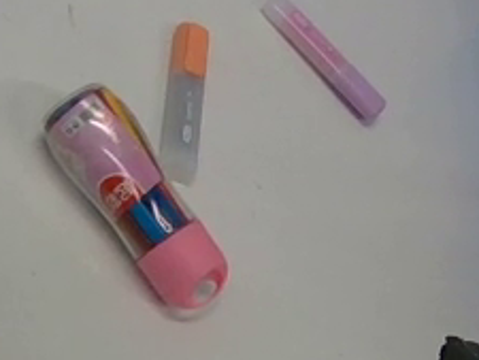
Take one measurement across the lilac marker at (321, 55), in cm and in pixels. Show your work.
Actual size ≈ 11.5 cm
Edge pixels: (270, 1), (377, 113)
Size in the image = sqrt((377 - 270)^2 + (113 - 1)^2) = 155 px
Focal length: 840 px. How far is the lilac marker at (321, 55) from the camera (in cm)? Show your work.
Distance = focal length * actual size / size in the image = 840 * 11.5 / 155 = 62.3 cm
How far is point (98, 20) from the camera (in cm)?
53.1
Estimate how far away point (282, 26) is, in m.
0.618
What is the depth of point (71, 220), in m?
0.464
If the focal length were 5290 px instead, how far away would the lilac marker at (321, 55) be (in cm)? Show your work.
Distance = focal length * actual size / size in the image = 5290 * 11.5 / 155 = 392.5 cm
